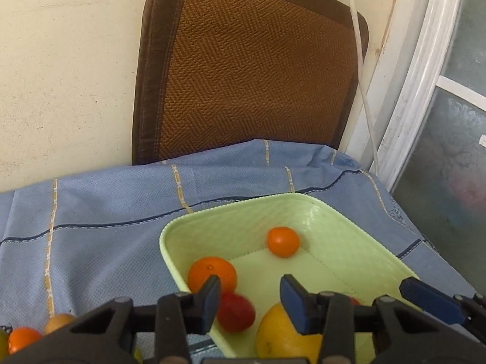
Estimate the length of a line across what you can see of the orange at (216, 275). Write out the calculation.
Real span ≈ 3.7 cm
Endpoints: (188, 274), (236, 276)
Apparent span = sqrt((236 - 188)^2 + (276 - 274)^2) = 48 px
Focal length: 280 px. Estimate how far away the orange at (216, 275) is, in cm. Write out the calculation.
Depth = focal length * real span / apparent span = 280 * 3.7 / 48 = 21.6 cm
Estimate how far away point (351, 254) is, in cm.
25.5
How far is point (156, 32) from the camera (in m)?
0.236
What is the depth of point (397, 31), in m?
0.391
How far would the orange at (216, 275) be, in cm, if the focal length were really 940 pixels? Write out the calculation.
Depth = focal length * real span / apparent span = 940 * 3.7 / 48 = 72.5 cm
